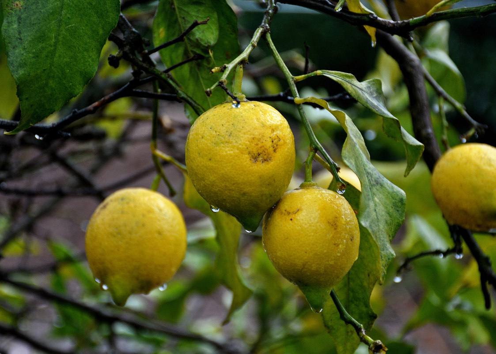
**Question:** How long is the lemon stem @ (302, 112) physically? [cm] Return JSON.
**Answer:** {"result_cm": 10.9}

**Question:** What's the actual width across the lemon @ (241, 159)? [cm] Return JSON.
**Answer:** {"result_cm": 6.8}

